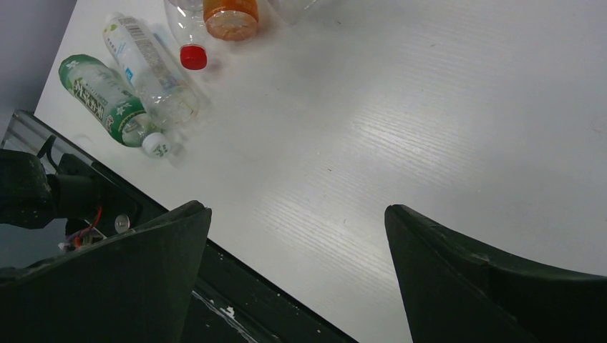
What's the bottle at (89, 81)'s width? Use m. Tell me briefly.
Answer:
I'd estimate 0.054 m.
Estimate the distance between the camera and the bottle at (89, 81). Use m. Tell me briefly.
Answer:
0.422 m or so.
